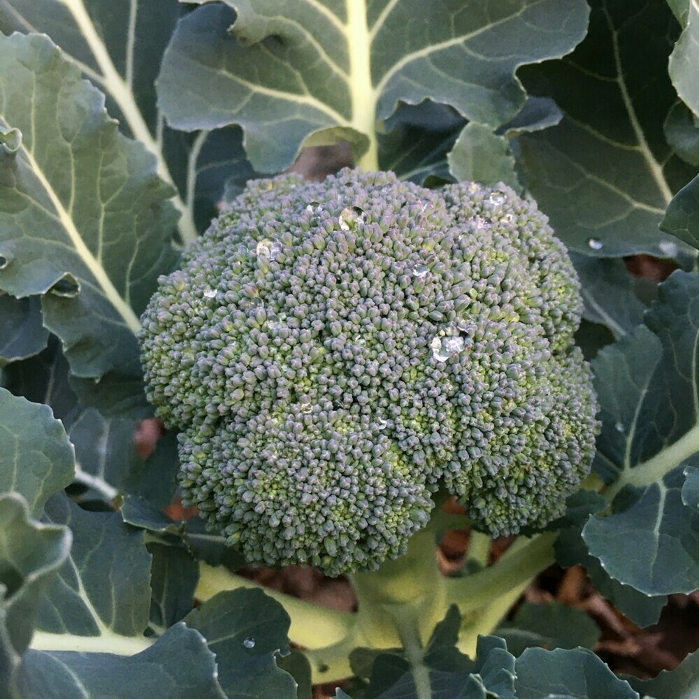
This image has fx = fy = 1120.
The true width of the broccoli floret at (x=372, y=365) is 0.125 m.
The camera sees the broccoli floret at (x=372, y=365) at a depth of 0.317 m.
